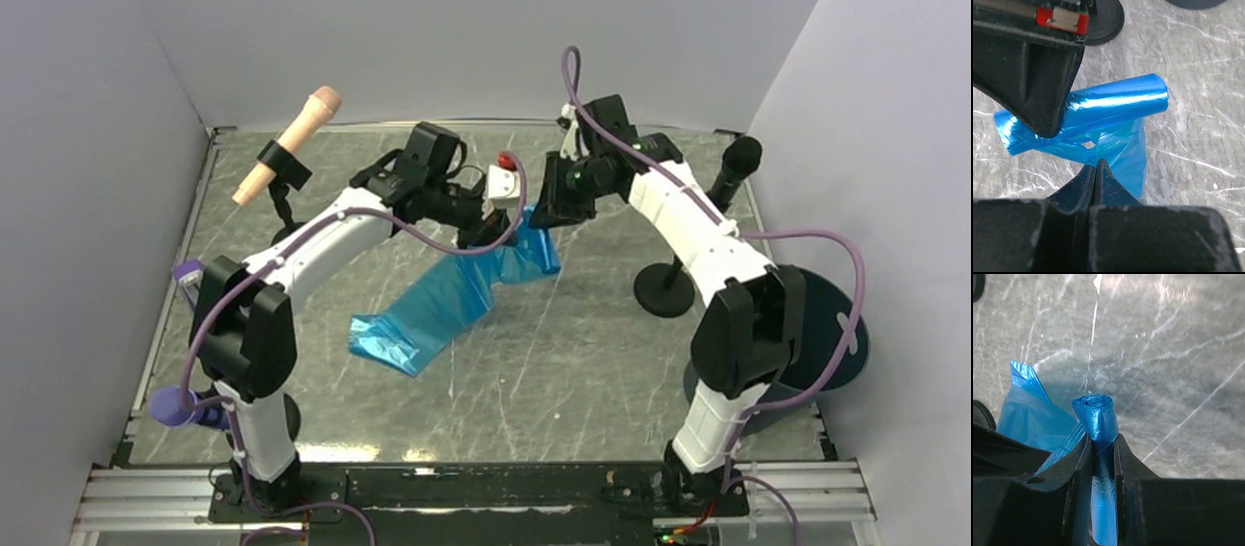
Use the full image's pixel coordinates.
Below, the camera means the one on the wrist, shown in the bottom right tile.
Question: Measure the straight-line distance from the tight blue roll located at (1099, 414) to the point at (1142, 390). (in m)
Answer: 0.212 m

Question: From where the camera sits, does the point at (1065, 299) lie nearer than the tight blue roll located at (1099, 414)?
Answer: No

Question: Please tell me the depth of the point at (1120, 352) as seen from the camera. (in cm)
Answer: 32.0 cm

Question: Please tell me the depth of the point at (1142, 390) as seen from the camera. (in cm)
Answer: 32.4 cm

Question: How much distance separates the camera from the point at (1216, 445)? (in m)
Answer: 0.298 m

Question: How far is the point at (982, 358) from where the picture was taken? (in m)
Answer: 0.483 m

